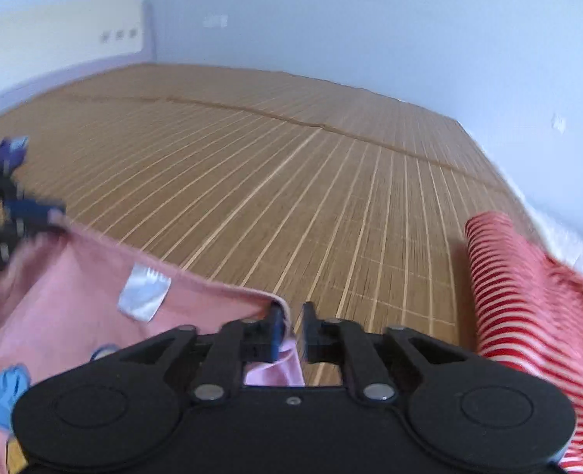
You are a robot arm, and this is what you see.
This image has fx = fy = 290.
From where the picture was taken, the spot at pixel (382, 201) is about 37.1 cm away.
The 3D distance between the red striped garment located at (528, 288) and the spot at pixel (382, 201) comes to 22.6 cm.
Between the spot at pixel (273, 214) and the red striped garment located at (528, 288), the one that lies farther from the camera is the spot at pixel (273, 214).
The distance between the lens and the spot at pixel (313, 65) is 130.4 cm.
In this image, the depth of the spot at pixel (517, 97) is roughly 105.8 cm.
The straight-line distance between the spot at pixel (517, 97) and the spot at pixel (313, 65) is 114.6 cm.
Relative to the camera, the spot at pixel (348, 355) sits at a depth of 7.4 cm.
